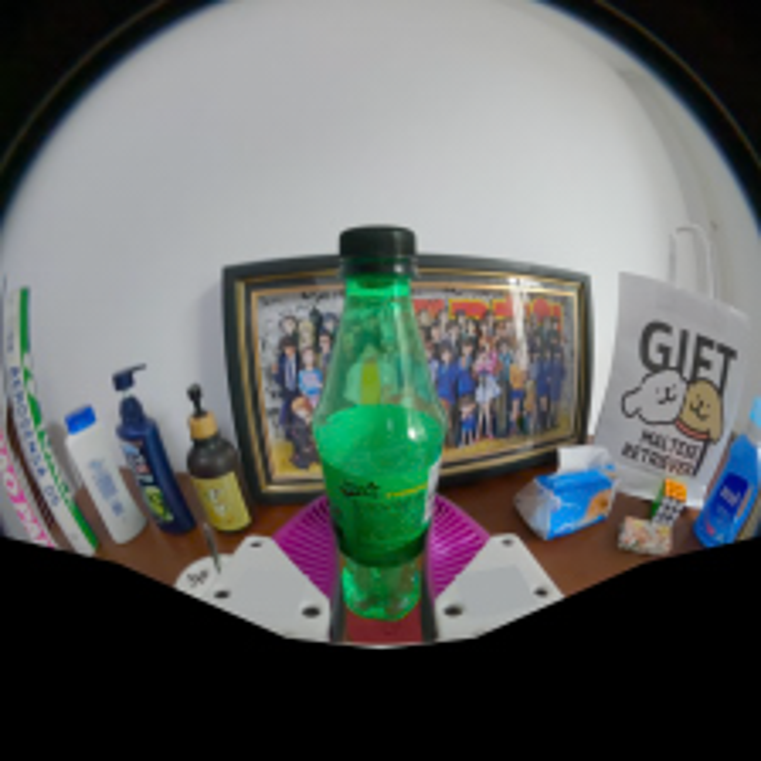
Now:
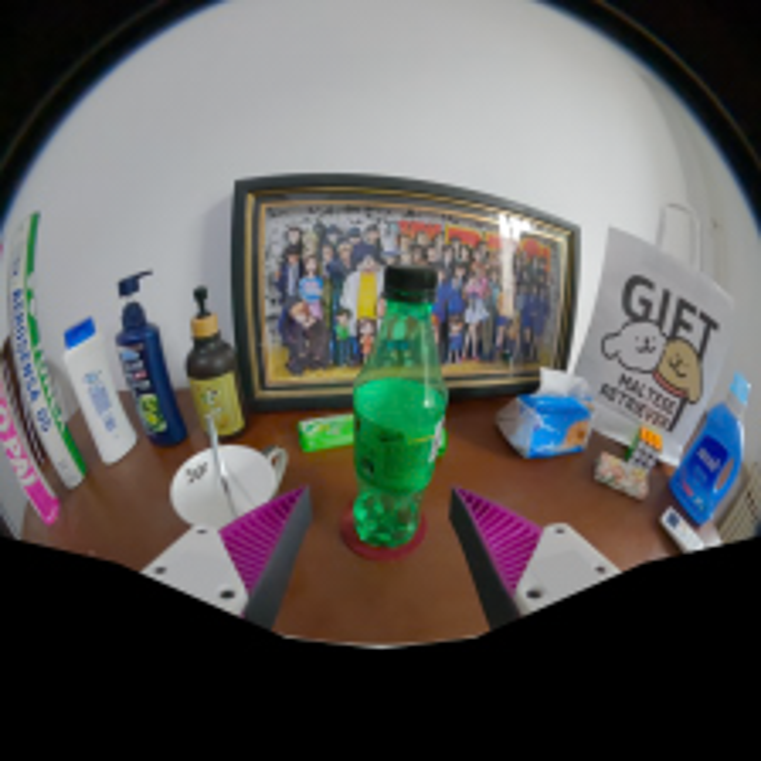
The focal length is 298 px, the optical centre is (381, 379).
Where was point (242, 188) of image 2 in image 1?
[231, 275]
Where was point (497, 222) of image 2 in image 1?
[503, 287]
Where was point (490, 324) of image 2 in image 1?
[504, 399]
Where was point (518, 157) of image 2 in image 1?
[517, 208]
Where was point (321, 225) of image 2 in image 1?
[317, 313]
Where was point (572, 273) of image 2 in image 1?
[585, 328]
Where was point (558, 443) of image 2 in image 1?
[579, 518]
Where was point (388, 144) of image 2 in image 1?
[381, 212]
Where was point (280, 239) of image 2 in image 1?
[275, 329]
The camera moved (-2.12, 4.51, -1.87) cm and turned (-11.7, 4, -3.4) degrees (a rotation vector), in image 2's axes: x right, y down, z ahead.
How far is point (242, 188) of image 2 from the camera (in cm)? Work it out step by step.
Match in image 1: (231, 275)
Lens distortion: too large to triangulate
Depth by eye ≈ 31.2 cm
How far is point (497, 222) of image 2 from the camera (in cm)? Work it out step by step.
Match in image 1: (503, 287)
Lens distortion: too large to triangulate
Depth by eye ≈ 42.0 cm
